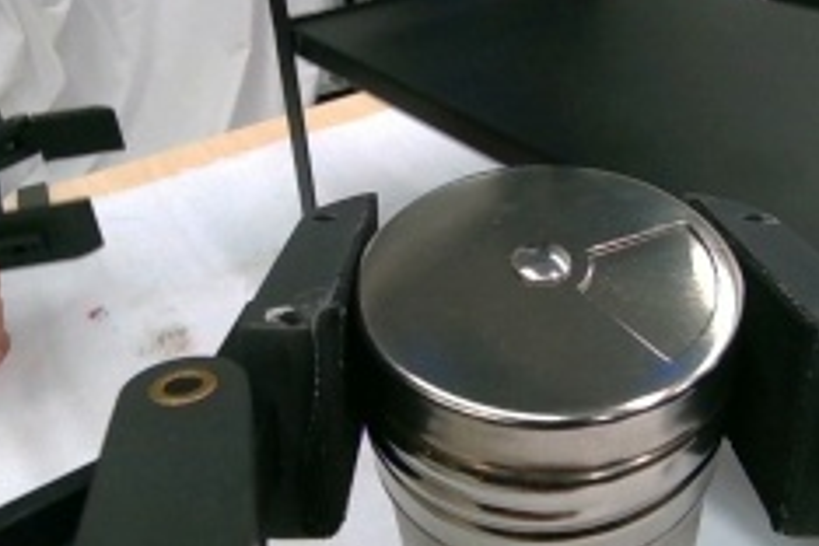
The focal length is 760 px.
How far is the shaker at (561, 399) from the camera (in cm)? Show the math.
Real span: about 3.6 cm
Edge pixels: (369, 399), (726, 399)
Span in the image = 726 - 369 = 357 px
Depth = focal length * real span / span in the image = 760 * 3.6 / 357 = 7.7 cm
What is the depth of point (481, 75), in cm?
29.4
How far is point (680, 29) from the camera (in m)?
0.337
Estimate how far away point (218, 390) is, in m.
0.067
